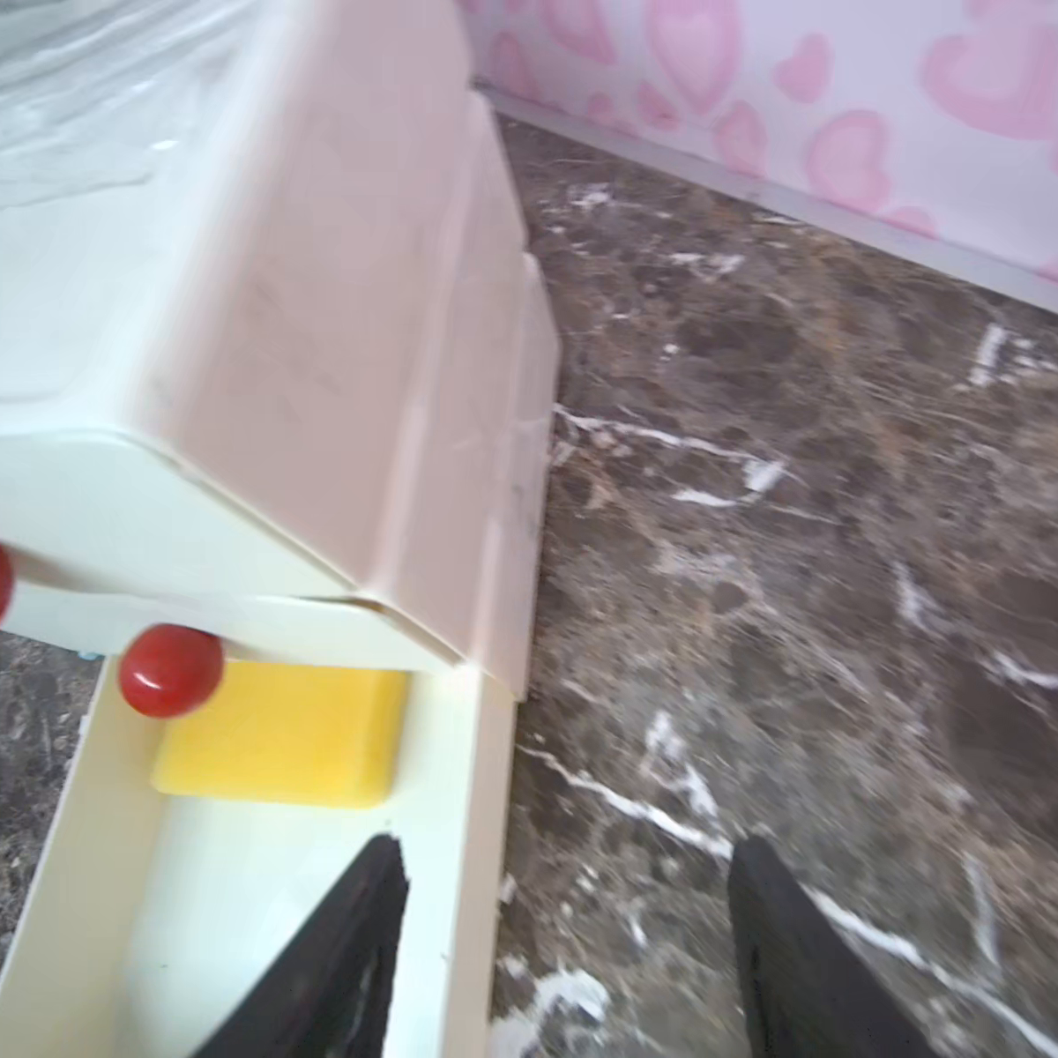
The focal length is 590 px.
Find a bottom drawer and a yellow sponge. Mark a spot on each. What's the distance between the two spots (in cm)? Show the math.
Bottom drawer: at (175, 887), depth ≈ 29.1 cm
Yellow sponge: at (294, 733), depth ≈ 27.3 cm
Offset across the image ≈ 10.2 cm
Depth offset = 29.1 - 27.3 = 1.8 cm
Distance = √(offset across the image² + depth offset²) = √(10.2² + 1.8²) = 10.4 cm
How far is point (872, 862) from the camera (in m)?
0.233
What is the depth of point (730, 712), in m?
0.266
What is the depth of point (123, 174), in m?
0.128
